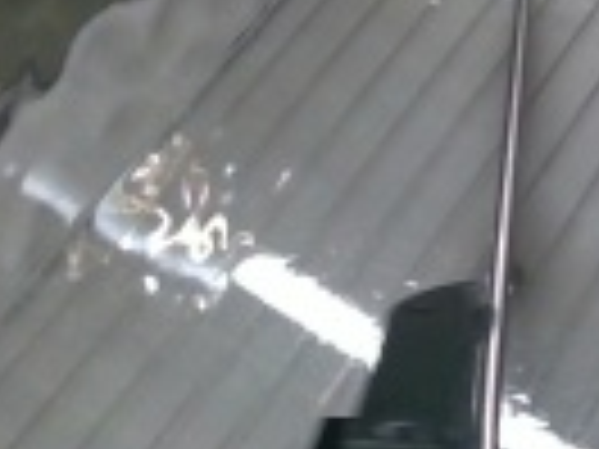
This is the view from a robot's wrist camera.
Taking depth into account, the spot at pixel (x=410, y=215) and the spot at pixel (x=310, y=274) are two centimetres apart.
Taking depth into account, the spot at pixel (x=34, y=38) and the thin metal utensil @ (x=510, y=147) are nine centimetres apart.
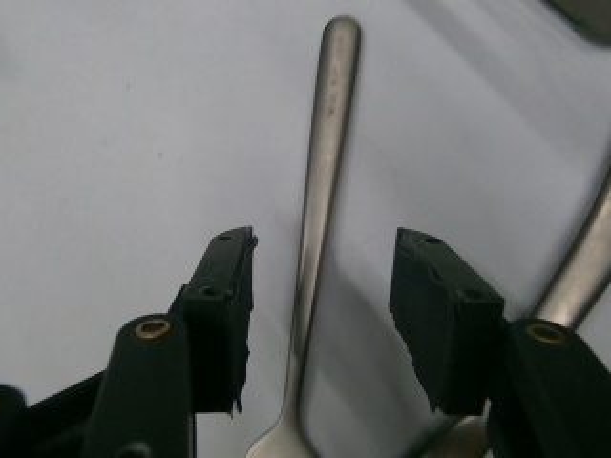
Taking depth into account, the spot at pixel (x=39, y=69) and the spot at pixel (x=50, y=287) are eight centimetres apart.
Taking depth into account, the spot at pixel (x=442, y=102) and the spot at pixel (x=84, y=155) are twelve centimetres apart.
